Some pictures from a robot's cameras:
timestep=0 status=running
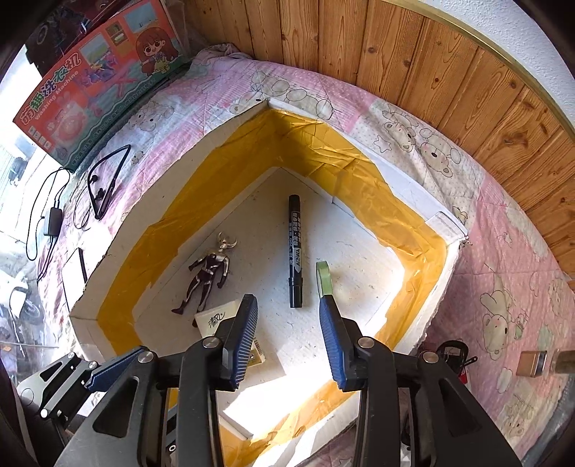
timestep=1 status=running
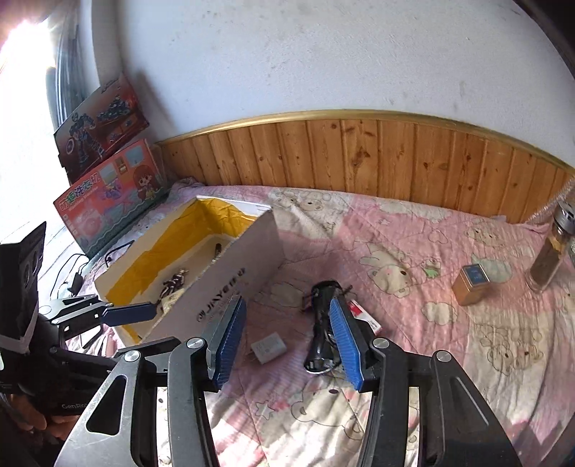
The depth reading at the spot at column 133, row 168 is 28 inches.
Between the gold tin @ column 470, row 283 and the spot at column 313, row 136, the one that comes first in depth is the gold tin @ column 470, row 283.
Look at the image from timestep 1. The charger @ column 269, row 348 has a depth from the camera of 11 inches.
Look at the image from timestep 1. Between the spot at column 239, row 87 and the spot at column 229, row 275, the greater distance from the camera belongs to the spot at column 239, row 87.
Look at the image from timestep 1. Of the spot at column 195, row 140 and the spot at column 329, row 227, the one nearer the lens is the spot at column 329, row 227.
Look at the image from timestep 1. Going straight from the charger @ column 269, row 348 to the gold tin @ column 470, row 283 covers 12 inches.
